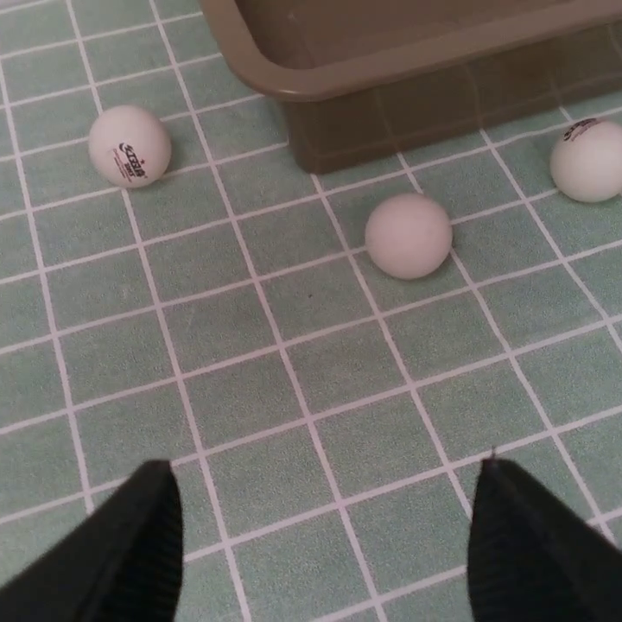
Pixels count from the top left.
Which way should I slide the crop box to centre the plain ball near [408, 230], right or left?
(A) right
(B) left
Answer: A
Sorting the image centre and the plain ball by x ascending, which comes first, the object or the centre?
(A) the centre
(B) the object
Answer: A
